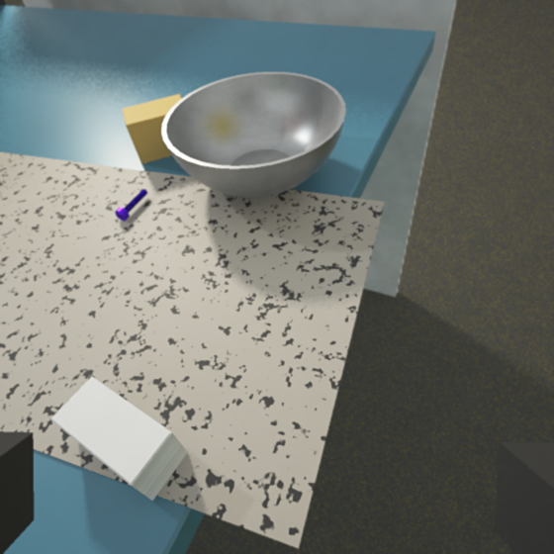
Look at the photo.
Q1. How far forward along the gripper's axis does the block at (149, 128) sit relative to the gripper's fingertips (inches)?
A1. Roughly 12.3 inches ahead of the tips.

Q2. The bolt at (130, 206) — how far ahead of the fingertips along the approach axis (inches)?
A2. About 10.8 inches along the axis.

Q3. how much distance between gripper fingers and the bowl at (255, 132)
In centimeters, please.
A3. Distance is 37.4 centimeters.

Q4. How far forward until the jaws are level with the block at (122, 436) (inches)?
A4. 4.3 inches.

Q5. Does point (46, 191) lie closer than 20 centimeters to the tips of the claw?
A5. nope

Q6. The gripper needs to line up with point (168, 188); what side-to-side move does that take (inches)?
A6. 3.9 inches left or so.

